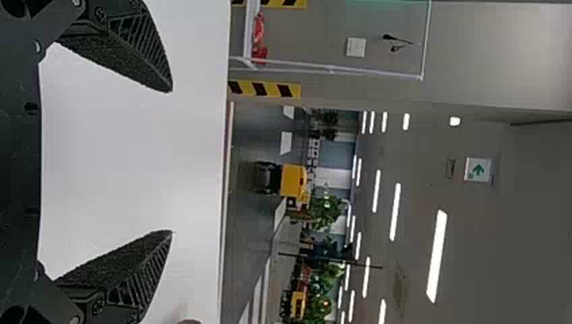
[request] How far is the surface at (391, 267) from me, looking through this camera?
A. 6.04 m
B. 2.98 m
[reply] A
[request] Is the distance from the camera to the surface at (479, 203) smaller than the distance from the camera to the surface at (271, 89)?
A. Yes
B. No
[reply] B
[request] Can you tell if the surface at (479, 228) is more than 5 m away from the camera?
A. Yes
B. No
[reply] B
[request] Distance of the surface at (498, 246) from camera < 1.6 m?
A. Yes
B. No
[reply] B
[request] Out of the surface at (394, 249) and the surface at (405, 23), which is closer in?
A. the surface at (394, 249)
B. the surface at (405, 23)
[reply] B
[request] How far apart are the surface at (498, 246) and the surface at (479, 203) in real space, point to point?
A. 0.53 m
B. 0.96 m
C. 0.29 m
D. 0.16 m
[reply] A
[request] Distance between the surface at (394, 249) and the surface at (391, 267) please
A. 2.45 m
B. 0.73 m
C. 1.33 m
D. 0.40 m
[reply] D
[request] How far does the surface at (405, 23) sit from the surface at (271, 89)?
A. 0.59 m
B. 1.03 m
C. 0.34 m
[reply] B
